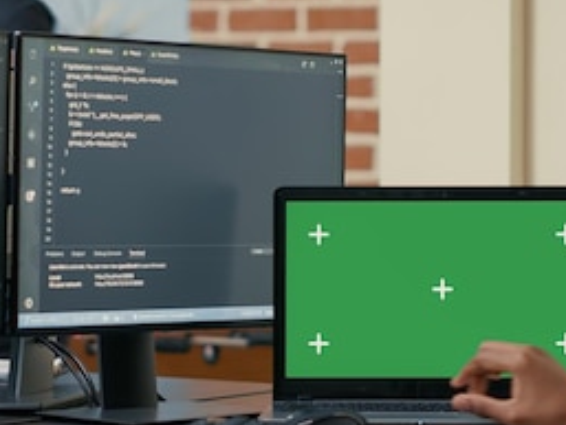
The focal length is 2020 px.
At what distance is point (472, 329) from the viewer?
2294 mm

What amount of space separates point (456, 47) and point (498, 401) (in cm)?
135

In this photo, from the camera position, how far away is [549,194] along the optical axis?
2304mm

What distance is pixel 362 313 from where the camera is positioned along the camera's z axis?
90.4 inches

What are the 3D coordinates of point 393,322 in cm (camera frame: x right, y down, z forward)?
(13, 13, 230)

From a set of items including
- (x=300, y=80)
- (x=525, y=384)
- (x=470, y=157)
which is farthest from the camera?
(x=470, y=157)

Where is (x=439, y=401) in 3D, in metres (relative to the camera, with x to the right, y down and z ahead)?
(0.18, 0.21, 2.28)

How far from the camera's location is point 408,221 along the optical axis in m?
2.31

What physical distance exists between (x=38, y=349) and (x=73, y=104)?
0.43m

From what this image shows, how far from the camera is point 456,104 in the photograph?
3.39 metres

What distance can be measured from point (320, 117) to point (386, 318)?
357mm

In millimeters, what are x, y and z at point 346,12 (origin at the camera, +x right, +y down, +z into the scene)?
(118, -370, 3721)

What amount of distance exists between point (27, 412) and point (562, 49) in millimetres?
1276

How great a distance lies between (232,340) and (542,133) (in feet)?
2.52

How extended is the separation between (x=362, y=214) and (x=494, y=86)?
1099mm

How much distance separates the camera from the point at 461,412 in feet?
7.32

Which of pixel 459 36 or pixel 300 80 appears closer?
pixel 300 80

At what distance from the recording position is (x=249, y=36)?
3.87 meters

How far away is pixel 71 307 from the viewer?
2364 millimetres

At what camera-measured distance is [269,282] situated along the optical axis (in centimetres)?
252

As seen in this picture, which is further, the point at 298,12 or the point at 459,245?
the point at 298,12

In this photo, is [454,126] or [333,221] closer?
[333,221]

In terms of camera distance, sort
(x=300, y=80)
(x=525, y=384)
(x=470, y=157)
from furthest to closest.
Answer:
(x=470, y=157) → (x=300, y=80) → (x=525, y=384)
